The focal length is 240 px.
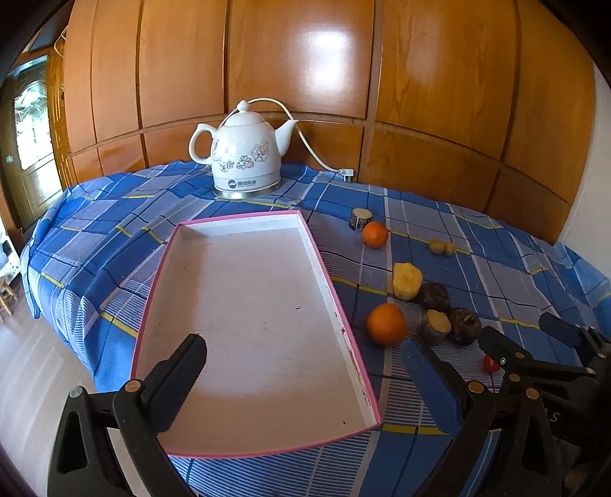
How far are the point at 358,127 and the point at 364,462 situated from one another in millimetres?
613

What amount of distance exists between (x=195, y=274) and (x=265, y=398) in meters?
0.17

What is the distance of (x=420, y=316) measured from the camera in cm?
24.3

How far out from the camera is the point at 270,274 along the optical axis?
277 mm

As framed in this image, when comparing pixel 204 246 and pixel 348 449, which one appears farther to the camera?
pixel 204 246

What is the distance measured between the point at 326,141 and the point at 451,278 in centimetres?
43.5

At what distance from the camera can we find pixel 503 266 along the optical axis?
13.10 inches

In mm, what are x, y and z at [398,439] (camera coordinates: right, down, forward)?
(78, 142, 143)

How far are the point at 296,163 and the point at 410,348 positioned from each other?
58.8 cm

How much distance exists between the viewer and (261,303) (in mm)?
242

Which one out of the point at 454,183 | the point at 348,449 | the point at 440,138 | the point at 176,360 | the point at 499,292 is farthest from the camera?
the point at 454,183

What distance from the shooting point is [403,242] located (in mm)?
361

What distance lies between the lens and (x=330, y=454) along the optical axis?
13.8 cm

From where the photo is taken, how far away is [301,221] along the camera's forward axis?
0.32 m

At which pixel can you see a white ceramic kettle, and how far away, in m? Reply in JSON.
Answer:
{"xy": [244, 157], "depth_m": 0.394}

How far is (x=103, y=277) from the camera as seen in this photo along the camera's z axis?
22.9 cm

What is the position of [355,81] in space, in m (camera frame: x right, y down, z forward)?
(0.120, -0.434, 0.413)

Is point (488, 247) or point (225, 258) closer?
point (225, 258)

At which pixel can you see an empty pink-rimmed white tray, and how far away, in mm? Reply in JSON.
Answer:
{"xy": [332, 297], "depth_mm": 221}
